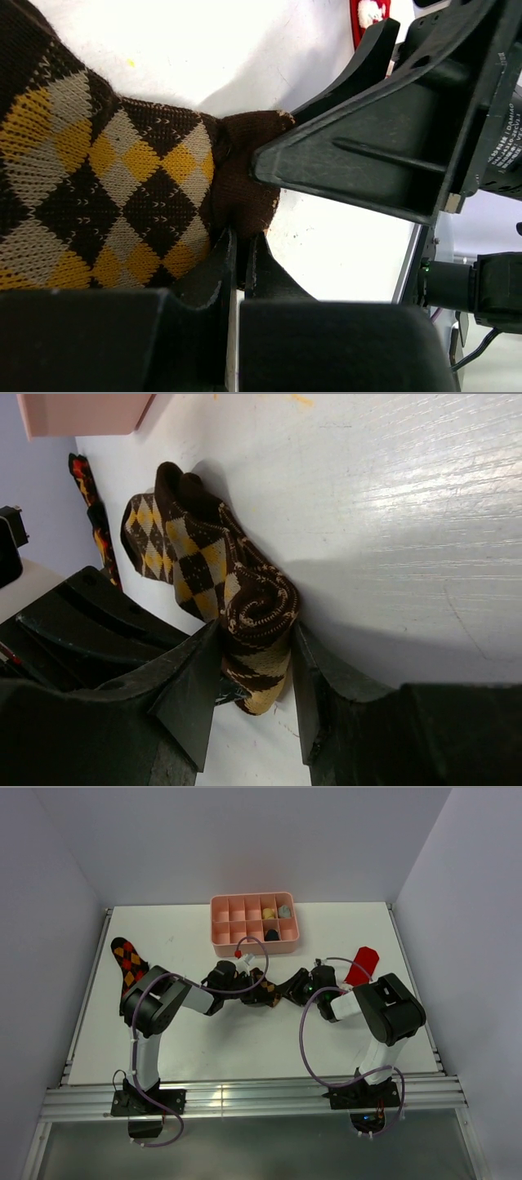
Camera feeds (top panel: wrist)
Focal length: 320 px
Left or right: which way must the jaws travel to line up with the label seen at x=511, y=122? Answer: right
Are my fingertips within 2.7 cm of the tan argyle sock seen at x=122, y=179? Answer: no
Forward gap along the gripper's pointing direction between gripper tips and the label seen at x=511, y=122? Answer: 4.7 cm
